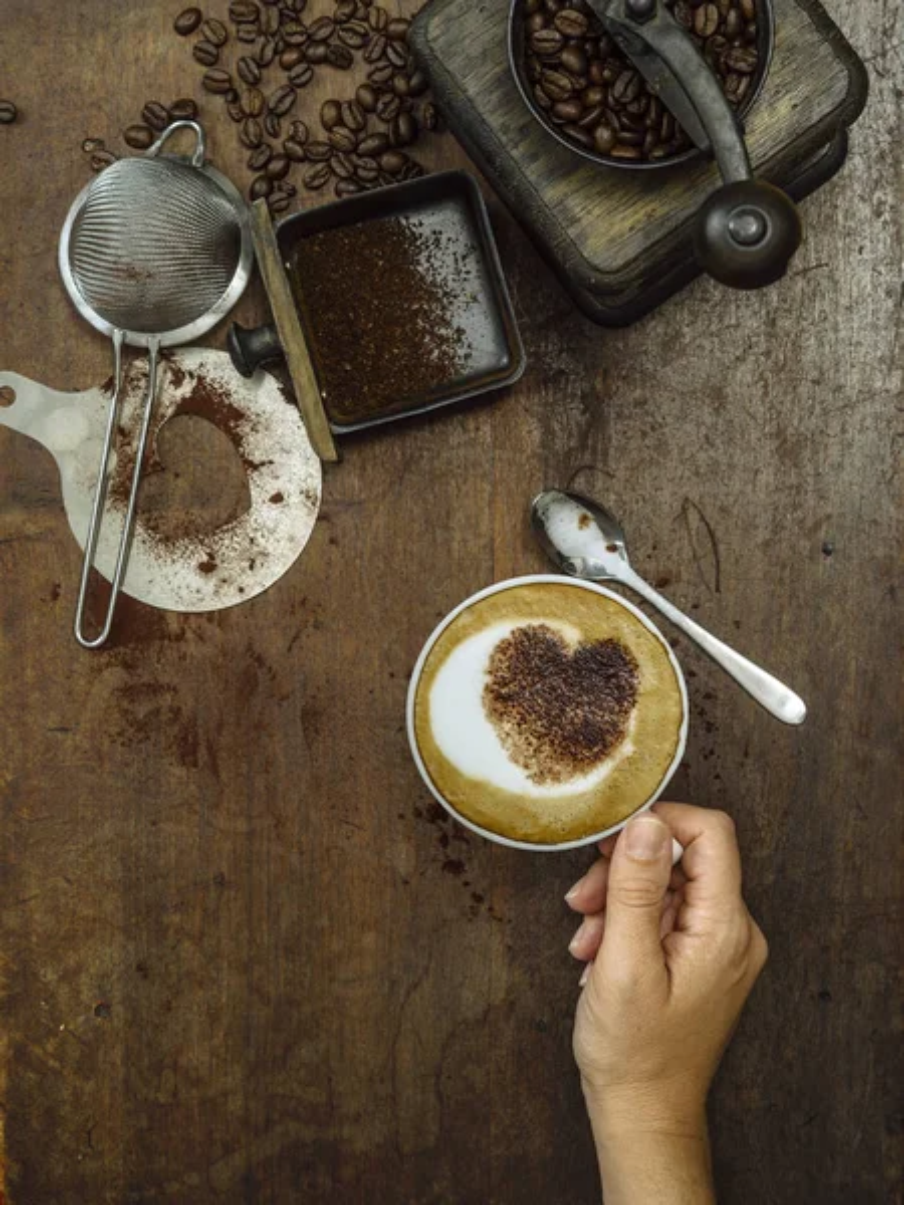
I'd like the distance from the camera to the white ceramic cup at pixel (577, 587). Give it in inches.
Roughly 23.4 in.
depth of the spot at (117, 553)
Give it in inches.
Roughly 25.4 in.
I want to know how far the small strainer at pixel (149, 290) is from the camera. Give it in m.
Roughly 0.630 m.
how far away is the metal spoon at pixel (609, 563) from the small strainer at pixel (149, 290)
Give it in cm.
Roughly 19.8 cm.
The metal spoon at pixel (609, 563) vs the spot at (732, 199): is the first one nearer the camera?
No.
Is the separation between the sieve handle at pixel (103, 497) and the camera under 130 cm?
Yes.
